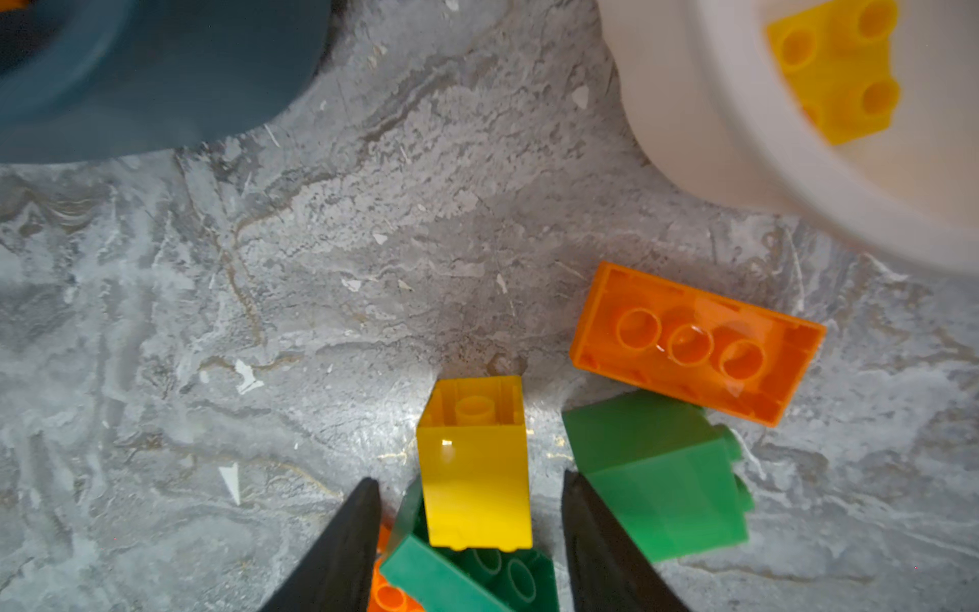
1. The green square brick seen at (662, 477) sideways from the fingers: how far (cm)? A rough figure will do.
right by 5 centimeters
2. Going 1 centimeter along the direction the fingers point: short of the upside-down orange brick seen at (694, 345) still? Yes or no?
yes
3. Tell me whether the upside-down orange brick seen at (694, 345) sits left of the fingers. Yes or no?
no
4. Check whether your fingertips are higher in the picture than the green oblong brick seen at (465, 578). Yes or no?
yes
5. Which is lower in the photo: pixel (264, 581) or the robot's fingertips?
pixel (264, 581)
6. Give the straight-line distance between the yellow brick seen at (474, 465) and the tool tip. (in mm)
about 10 millimeters
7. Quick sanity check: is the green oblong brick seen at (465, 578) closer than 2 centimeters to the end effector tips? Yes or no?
no
